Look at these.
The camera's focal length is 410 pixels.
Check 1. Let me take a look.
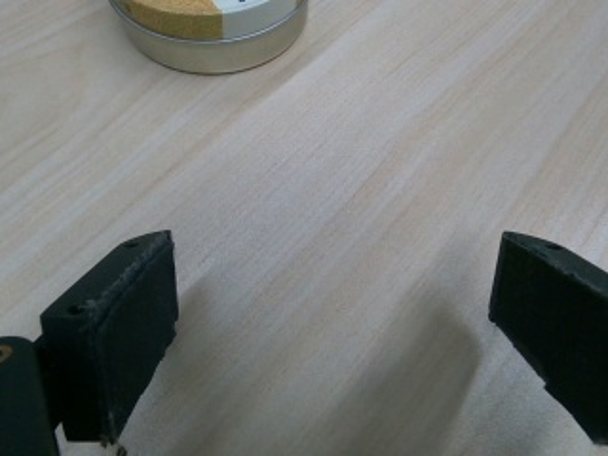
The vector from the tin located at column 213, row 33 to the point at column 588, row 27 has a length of 14.4 centimetres.
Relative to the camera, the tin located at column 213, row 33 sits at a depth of 12.4 centimetres.
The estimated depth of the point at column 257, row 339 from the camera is 10.5 centimetres.
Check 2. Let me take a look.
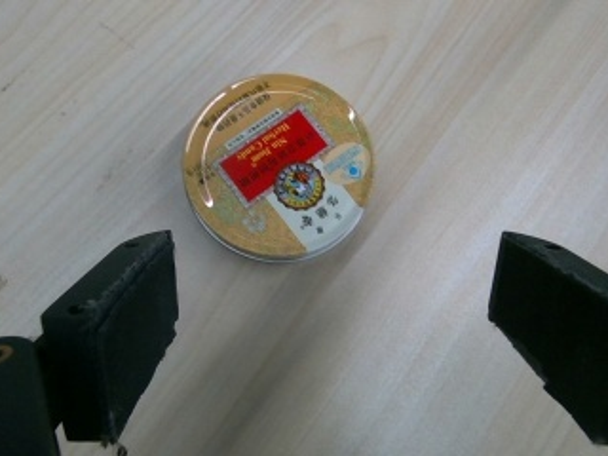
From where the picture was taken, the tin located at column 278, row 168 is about 14.8 centimetres away.
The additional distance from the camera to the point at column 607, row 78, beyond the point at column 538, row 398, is 3.2 centimetres.
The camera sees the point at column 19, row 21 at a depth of 17.4 centimetres.
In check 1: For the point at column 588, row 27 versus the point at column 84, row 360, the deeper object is the point at column 588, row 27.
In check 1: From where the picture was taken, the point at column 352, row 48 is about 14.9 centimetres away.
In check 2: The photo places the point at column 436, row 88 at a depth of 18.7 centimetres.
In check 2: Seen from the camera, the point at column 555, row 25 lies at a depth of 20.1 centimetres.
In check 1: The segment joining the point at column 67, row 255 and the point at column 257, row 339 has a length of 5.7 centimetres.
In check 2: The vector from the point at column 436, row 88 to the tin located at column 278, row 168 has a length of 9.0 centimetres.
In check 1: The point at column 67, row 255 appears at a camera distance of 11.1 centimetres.
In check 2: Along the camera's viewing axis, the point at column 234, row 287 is 16.1 centimetres out.
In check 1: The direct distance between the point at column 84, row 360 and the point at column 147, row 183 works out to 7.1 centimetres.
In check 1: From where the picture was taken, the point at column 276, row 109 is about 13.6 centimetres away.
